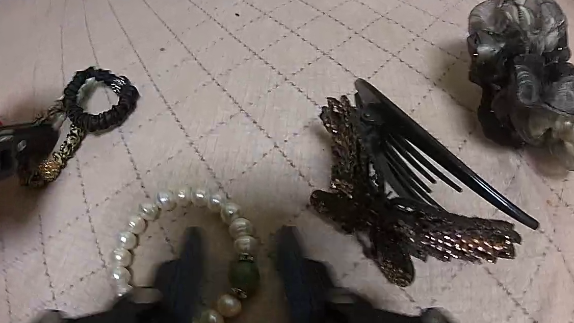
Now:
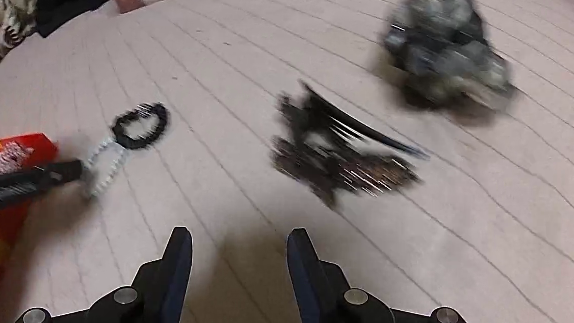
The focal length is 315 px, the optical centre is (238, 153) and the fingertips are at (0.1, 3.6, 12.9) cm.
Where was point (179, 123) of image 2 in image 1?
[156, 104]
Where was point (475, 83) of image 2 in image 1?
out of view
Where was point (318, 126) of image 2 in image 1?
[378, 147]
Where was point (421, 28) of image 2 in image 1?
[517, 42]
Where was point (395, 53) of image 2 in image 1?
[481, 67]
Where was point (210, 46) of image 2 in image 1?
[215, 16]
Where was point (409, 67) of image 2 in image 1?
[512, 90]
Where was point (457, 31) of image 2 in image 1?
[548, 57]
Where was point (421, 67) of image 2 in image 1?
[526, 95]
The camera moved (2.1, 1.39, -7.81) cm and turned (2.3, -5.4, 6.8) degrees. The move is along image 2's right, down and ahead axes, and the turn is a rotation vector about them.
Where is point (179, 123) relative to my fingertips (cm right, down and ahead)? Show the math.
Match in image 1: (156, 104)
Lens distortion: small
Without the rotation = (156, 104) rotated by (-2.3, 5.4, -6.8) degrees = (183, 126)
Shift in x = 183 - 179 = 4 px, too small to triangulate
Depth by eye ≈ 26.5 cm
Right of the camera = (x - centre x) * depth / focal length = (179 - 238) * 26.5 / 315 = -5.0 cm
Down from the camera = (y - centre y) * depth / focal length = (123 - 153) * 26.5 / 315 = -2.5 cm
From the fingertips = (right, down, depth) - fingertips = (-5.0, -2.5, 26.5) - (0.1, 3.6, 12.9) = (-5.1, -6.1, 13.6) cm
Would the fingertips close on that exact spot? no
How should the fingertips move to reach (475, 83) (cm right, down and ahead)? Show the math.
Match in image 1: out of view, so can't triangulate
Depth by eye ≈ 14.0 cm
Right of the camera ≈ 13.7 cm
Down from the camera ≈ -4.1 cm
From the fingertips = (right, down, depth) - fingertips = (13.7, -4.1, 14.0) - (0.1, 3.6, 12.9) = (13.6, -7.7, 1.1) cm
Would the fingertips close on that exact spot? no
